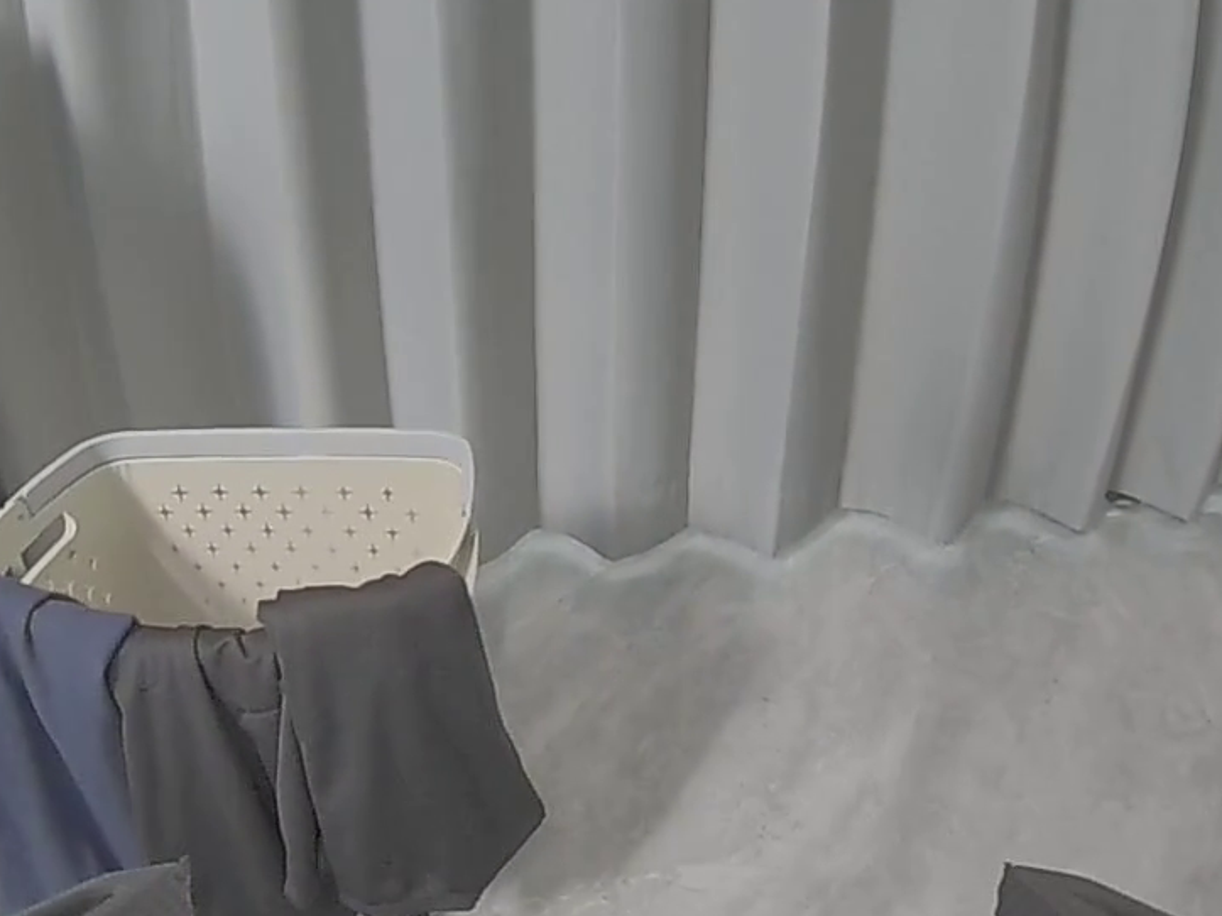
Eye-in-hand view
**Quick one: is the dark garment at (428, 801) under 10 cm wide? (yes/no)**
No.

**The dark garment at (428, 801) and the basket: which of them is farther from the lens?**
The basket.

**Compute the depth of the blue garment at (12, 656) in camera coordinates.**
53.7 cm.

